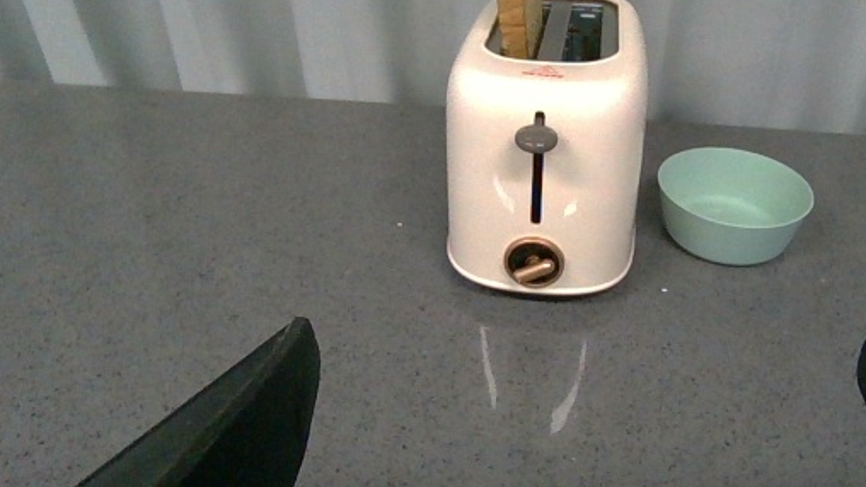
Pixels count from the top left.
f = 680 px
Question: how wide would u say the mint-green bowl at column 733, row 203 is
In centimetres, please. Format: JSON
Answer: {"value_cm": 11.4}

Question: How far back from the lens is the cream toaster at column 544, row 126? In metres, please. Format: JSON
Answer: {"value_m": 0.388}

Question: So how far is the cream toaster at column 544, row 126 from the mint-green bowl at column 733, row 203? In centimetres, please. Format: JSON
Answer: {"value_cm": 26.7}

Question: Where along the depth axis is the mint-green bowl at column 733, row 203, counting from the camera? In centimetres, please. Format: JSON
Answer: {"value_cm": 58.9}

